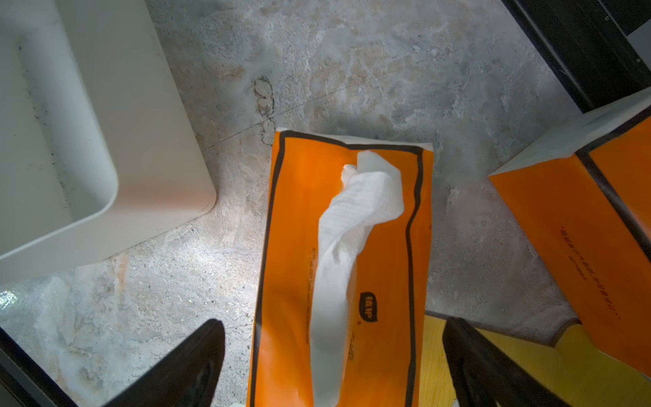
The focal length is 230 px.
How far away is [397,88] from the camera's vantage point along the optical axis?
196 millimetres

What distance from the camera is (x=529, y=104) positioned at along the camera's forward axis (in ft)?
0.64

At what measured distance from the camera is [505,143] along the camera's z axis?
0.20 meters

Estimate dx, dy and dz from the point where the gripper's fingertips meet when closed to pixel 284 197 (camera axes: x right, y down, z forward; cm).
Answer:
(-2.6, -5.2, 2.8)

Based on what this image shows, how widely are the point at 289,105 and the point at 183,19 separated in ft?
0.38

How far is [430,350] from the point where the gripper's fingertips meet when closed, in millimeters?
137

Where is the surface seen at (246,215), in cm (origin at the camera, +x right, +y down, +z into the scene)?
(-7.1, 1.2, 19.3)

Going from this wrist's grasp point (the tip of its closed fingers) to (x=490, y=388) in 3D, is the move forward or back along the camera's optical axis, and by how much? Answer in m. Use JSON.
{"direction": "back", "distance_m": 0.024}

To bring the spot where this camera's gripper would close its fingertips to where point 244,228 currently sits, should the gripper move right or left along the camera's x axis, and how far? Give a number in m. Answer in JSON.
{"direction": "left", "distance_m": 0.074}

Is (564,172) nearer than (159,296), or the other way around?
(564,172)

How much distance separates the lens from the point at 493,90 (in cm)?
19.6

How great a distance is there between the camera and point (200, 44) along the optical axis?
0.649ft

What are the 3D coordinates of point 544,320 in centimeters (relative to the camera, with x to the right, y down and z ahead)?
(17.8, 9.3, 19.0)

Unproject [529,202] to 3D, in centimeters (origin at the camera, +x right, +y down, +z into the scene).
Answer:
(14.0, 0.1, 16.2)

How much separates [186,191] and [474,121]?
0.23 m

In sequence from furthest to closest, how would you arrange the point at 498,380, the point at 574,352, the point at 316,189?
1. the point at 574,352
2. the point at 316,189
3. the point at 498,380

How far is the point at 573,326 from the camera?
0.610ft

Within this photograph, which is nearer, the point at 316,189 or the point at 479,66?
the point at 316,189

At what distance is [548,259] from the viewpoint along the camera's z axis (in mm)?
178

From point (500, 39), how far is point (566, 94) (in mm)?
71

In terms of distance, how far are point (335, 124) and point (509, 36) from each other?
0.551ft

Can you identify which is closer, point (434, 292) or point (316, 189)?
point (316, 189)

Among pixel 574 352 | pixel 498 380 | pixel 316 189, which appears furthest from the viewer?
pixel 574 352

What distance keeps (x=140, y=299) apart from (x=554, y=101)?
385 mm

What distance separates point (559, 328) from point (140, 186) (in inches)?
12.53

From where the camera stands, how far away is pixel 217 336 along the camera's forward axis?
0.09 meters

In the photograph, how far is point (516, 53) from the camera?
0.20 metres
